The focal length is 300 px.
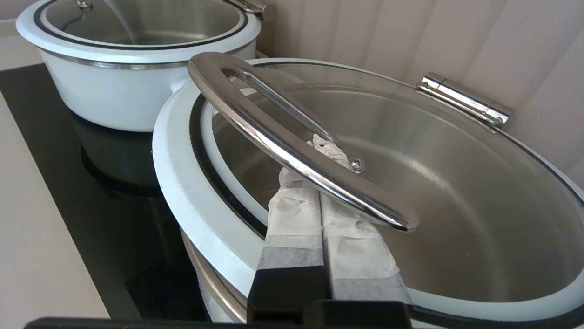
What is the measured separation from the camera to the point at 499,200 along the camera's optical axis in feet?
0.885

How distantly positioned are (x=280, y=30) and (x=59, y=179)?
46.0 centimetres

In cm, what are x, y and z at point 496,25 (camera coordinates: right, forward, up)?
(23.3, 33.9, 15.8)

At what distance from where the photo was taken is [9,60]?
1.886ft

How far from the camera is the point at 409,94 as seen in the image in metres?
0.348

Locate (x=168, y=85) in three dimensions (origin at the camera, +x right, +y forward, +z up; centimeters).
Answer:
(-16.2, 39.0, 10.3)

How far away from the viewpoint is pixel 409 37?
0.419 meters

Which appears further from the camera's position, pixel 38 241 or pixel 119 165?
pixel 119 165

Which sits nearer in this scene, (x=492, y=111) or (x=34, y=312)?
(x=34, y=312)

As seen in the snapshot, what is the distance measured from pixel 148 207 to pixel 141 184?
0.140ft

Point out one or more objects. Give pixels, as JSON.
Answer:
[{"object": "curved steel handle", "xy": [280, 135]}]

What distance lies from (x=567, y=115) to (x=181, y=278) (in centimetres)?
43.8

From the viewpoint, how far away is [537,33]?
0.315 meters

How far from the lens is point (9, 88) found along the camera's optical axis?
499mm

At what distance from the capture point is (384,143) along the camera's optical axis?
35.2 centimetres

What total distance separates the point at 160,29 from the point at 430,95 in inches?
19.79

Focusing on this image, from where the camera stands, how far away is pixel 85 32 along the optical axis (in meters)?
0.466

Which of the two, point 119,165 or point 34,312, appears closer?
point 34,312
